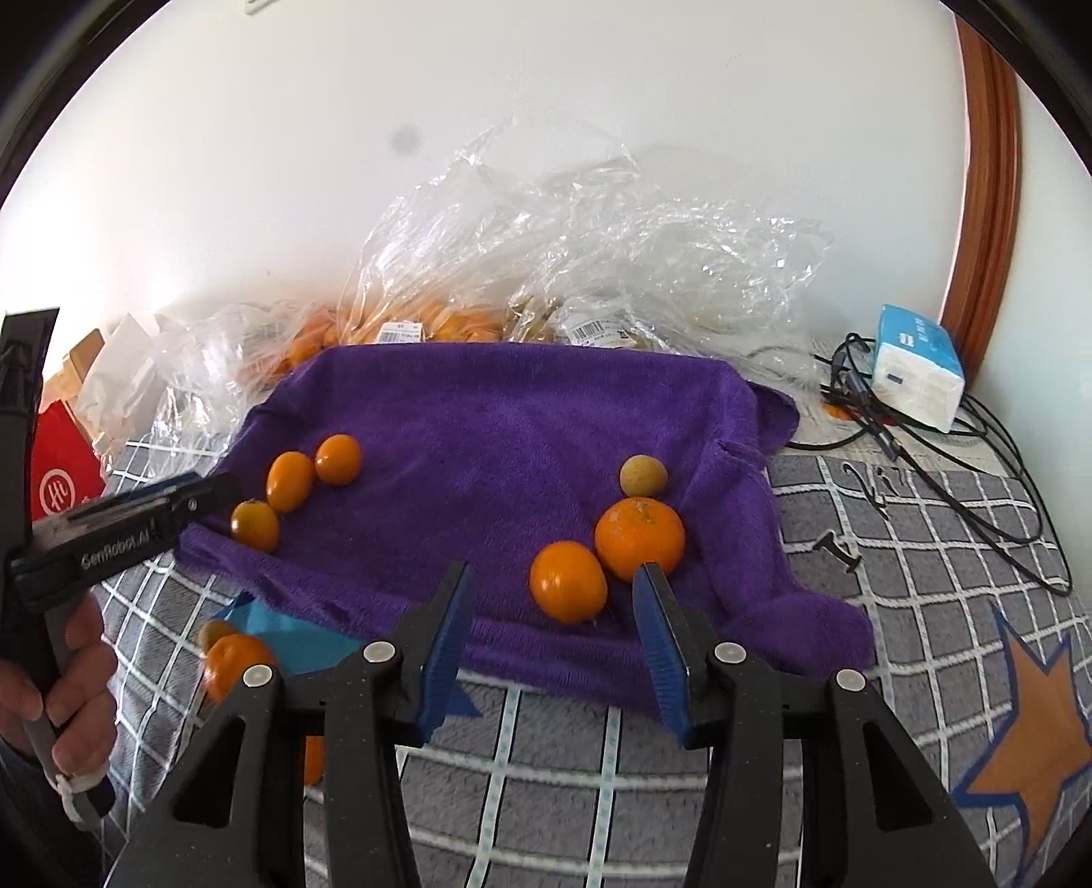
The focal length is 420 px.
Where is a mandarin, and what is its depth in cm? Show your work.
Location: (640, 537)
Edges: (593, 547), (684, 528)
Span in pixels = sqrt((684 - 593)**2 + (547 - 528)**2) = 93 px
Physical span ~ 4.1 cm
Distance from the camera = focal length * physical span / span in pixels = 420 * 4.1 / 93 = 18.5 cm
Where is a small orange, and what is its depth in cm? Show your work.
Location: (568, 581)
Edges: (551, 544), (583, 621)
Span in pixels = sqrt((583 - 551)**2 + (621 - 544)**2) = 83 px
Physical span ~ 3.5 cm
Distance from the camera = focal length * physical span / span in pixels = 420 * 3.5 / 83 = 17.7 cm
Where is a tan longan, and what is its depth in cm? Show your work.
Location: (641, 476)
Edges: (620, 475), (668, 477)
Span in pixels = sqrt((668 - 620)**2 + (477 - 475)**2) = 48 px
Physical span ~ 2.6 cm
Distance from the camera = focal length * physical span / span in pixels = 420 * 2.6 / 48 = 22.8 cm
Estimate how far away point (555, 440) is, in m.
0.261
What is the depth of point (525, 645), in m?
0.141
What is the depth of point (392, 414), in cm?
29.7
